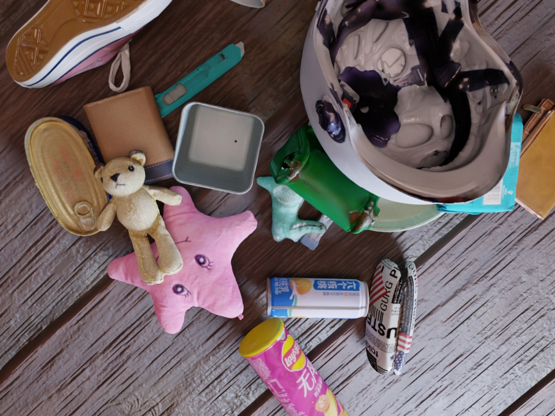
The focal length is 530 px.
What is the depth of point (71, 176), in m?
0.627
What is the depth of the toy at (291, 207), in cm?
69.4
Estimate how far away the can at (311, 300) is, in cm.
71.6
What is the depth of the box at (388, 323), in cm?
72.9
